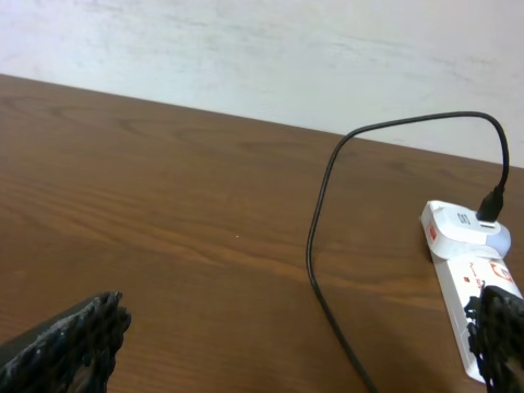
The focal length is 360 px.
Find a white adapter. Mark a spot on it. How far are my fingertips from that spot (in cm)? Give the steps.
Where the fingertips would meet: pixel (289, 324), depth ≈ 9.5 cm
White adapter: pixel (469, 241), depth ≈ 31.8 cm
Ahead = object depth - fingertip depth = 31.8 - 9.5 = 22.3 cm
Right of the fingertips ≈ 16.2 cm
Down from the fingertips ≈ 0.8 cm
Distance = sqrt(ahead^2 + right^2 + down^2) = sqrt(22.3^2 + 16.2^2 + 0.8^2) = 27.6 cm
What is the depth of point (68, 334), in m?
0.077
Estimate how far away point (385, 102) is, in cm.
58.0
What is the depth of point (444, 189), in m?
0.471
